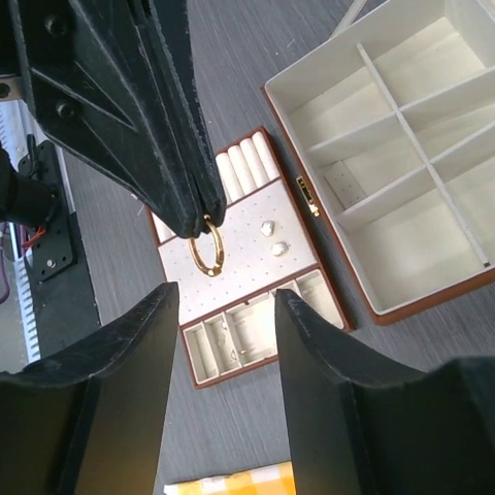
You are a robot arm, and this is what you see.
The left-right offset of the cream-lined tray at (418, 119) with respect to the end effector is 6 inches to the right.
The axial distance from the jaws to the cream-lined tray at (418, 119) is 8 inches.
